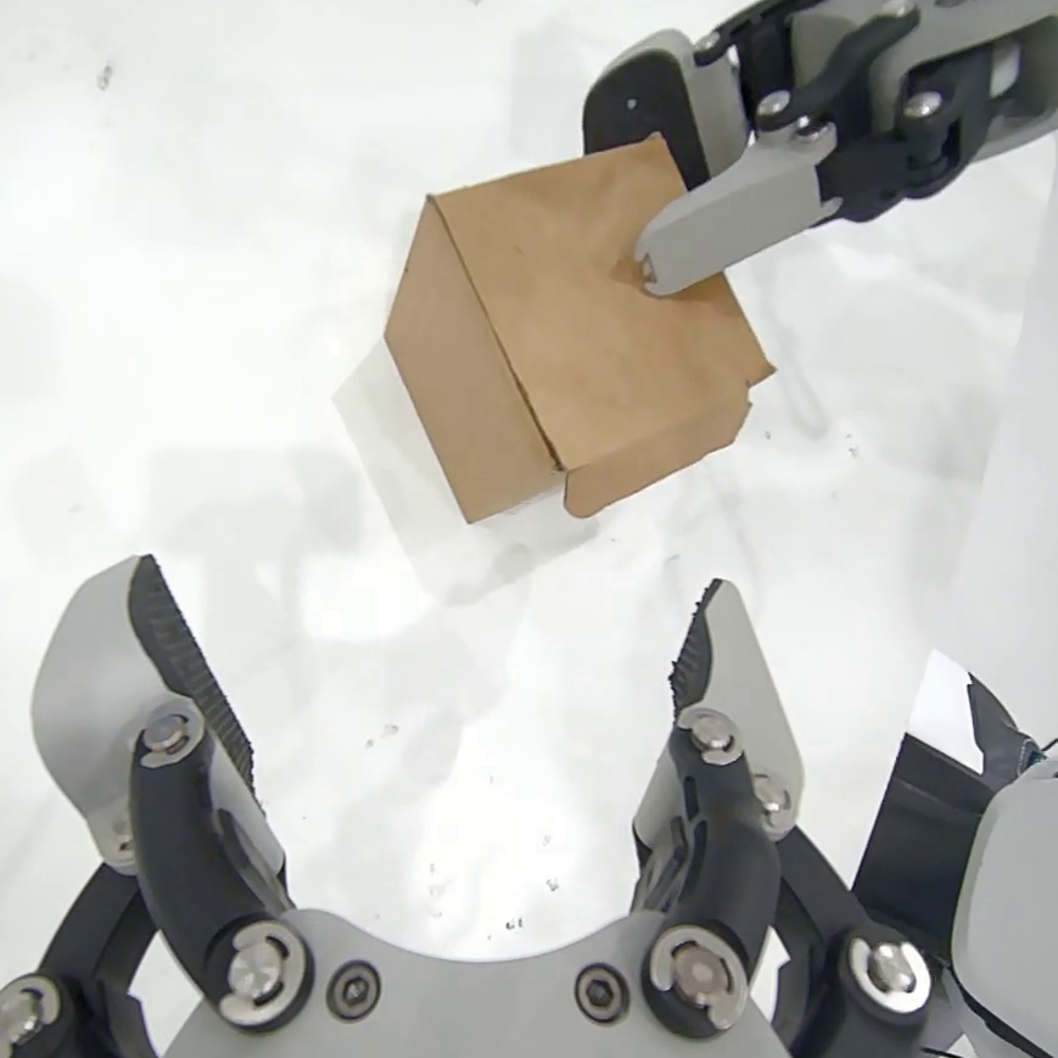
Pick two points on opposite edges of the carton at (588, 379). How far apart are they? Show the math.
Physical size: about 9.7 cm
Edge pixels: (496, 179), (640, 490)
Apparent size = sqrt((640 - 496)^2 + (490 - 179)^2) = 343 px
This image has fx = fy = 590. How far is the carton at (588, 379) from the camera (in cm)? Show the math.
Distance from the camera = focal length * physical size / apparent size = 590 * 9.7 / 343 = 16.7 cm
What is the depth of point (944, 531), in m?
0.310
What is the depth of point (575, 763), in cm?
23.5
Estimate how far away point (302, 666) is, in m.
0.207
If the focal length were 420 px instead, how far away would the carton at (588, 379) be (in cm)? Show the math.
Distance from the camera = focal length * physical size / apparent size = 420 * 9.7 / 343 = 11.9 cm
